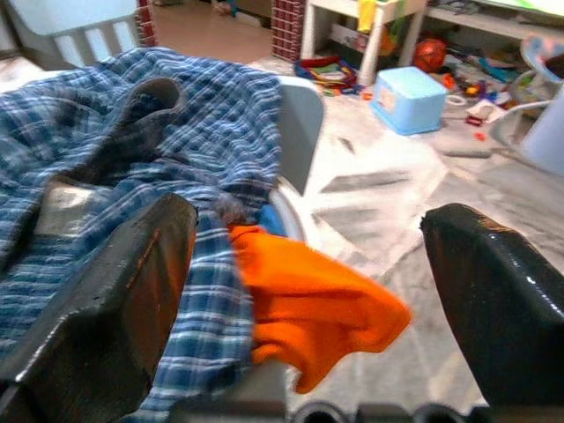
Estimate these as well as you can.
how far the spot at (250, 85) from the spot at (171, 185)
Measure in millimeters. Digits only.
179

how far the spot at (137, 198) from the spot at (386, 346)
Measure in millimeters. Digits only.
212

how far the spot at (244, 146) from the spot at (389, 87)
Measure in millimeters. Digits only.
1355

